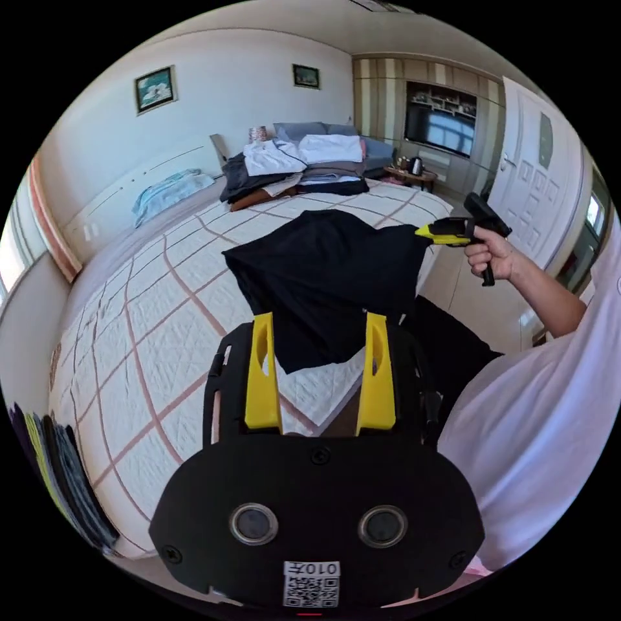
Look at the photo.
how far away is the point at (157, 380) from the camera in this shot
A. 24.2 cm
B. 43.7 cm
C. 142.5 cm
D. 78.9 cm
A. 24.2 cm
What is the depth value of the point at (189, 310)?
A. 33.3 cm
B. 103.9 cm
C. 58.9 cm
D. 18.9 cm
A. 33.3 cm
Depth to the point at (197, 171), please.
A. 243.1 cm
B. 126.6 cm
B. 126.6 cm
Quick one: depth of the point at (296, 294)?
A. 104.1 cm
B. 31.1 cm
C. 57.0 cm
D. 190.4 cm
B. 31.1 cm
